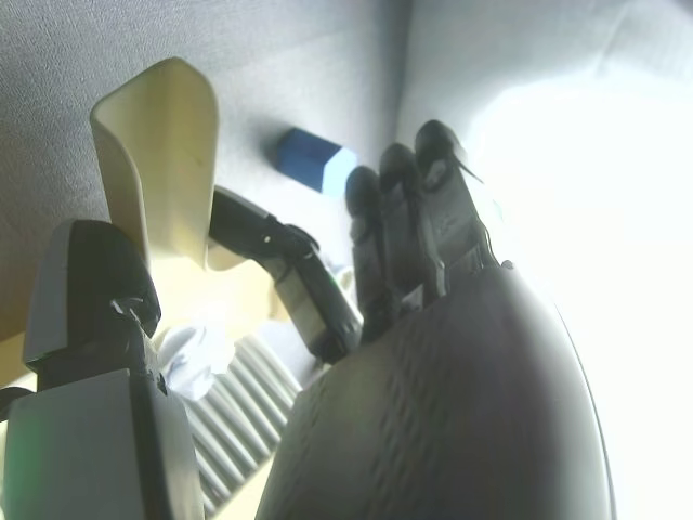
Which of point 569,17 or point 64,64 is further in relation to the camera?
point 569,17

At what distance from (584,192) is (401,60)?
0.165 meters

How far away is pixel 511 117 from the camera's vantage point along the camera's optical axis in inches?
9.73

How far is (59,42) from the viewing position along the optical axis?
0.107 meters

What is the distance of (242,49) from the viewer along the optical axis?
160 millimetres

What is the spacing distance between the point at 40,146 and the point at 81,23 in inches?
1.65

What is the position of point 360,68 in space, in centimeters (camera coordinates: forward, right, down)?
(23.4, -0.7, -13.7)

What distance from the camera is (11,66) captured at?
10.1 centimetres

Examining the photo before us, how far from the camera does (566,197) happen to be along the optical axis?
0.860 ft

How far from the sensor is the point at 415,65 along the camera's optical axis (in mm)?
272

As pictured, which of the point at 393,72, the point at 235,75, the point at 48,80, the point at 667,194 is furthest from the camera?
the point at 393,72

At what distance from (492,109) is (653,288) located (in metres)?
0.183

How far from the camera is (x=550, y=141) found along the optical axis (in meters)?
0.241

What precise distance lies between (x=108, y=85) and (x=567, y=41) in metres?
0.225

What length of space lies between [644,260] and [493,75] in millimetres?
172

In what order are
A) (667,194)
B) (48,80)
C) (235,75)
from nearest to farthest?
(48,80), (235,75), (667,194)

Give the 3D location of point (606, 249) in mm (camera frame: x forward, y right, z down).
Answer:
(272, 181, -21)

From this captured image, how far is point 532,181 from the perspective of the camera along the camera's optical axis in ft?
0.889

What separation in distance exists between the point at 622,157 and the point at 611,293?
126mm

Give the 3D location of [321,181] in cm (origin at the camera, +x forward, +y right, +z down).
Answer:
(19.7, -2.7, -5.3)

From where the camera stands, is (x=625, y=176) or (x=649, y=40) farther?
(x=625, y=176)

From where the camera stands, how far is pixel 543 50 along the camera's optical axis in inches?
8.18

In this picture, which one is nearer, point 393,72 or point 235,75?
point 235,75
